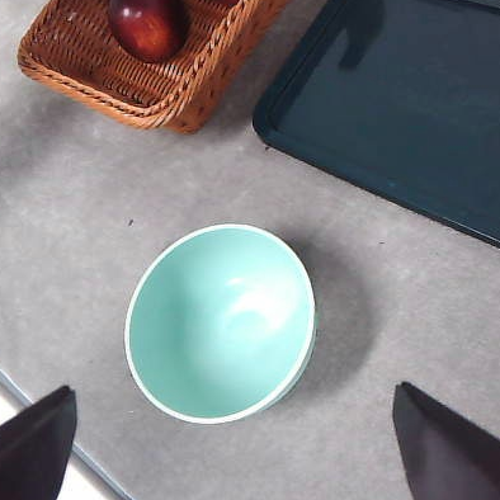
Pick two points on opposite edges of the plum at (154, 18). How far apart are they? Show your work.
True span ≈ 6.5 cm
Edge pixels: (108, 18), (187, 18)
Span in pixels = 187 - 108 = 79 px
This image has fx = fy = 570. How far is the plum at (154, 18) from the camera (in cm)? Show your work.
Depth = focal length × true span / span in pixels = 570 × 6.5 / 79 = 46.9 cm
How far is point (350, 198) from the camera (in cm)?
38.9
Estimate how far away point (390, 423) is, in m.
0.329
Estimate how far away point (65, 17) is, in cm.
50.3
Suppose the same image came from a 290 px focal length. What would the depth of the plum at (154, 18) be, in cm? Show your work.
Depth = focal length × true span / span in pixels = 290 × 6.5 / 79 = 23.9 cm
